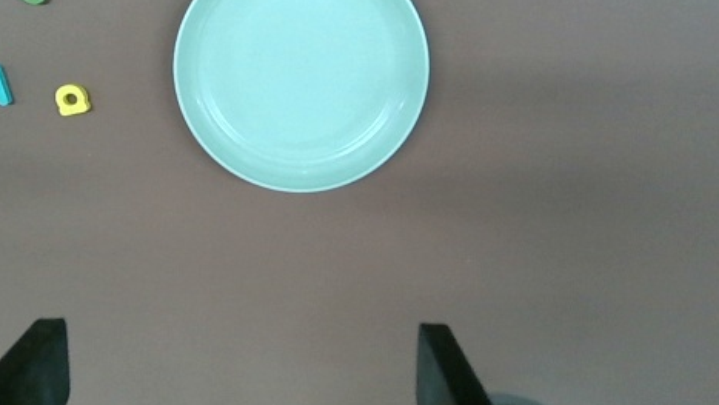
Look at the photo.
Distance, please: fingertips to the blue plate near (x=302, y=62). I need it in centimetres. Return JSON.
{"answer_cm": 33.8}
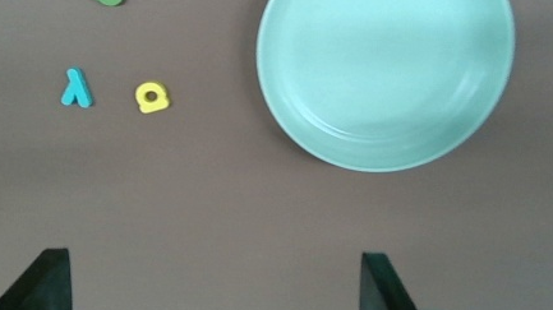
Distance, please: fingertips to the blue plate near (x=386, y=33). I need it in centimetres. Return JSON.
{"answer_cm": 28.4}
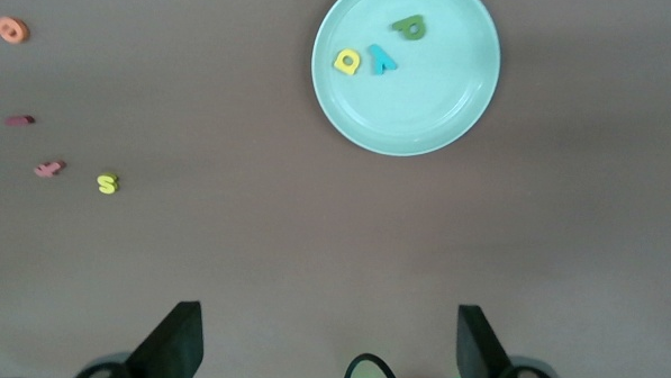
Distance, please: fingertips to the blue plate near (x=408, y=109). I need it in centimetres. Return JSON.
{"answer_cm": 36.0}
